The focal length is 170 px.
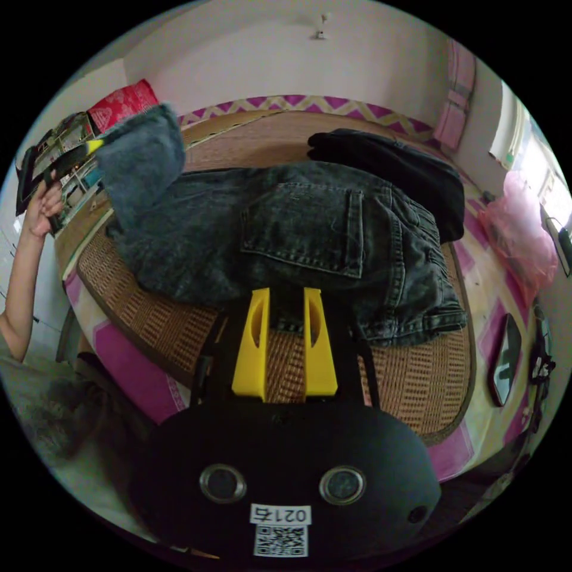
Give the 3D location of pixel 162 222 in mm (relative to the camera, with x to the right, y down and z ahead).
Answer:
(-253, -142, 267)

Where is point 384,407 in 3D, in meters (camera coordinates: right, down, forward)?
(0.106, 0.127, 0.149)

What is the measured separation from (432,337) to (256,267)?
0.251 meters

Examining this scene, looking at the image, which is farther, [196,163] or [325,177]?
[196,163]

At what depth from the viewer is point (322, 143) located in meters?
0.320

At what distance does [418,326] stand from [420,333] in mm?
12

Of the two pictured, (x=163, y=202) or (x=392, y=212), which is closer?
(x=392, y=212)

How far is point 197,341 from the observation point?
19.6cm

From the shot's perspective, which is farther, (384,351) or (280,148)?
(280,148)

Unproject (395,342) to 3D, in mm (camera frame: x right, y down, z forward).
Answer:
(127, 59, 178)

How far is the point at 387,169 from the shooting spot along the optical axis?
10.50 inches

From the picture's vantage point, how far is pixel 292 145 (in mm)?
473

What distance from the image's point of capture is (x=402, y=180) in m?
0.258

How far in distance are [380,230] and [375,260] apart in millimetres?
51

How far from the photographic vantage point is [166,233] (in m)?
0.250

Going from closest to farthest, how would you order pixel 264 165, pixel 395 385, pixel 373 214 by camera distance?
pixel 395 385 < pixel 373 214 < pixel 264 165

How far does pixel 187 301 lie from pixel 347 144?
1.476 ft

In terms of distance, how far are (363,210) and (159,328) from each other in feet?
1.166

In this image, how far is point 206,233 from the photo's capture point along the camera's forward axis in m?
0.248

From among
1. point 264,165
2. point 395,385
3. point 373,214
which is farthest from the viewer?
point 264,165

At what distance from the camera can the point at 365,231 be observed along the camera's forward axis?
218mm

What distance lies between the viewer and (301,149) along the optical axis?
45.1 cm

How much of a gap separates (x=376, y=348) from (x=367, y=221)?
176 mm
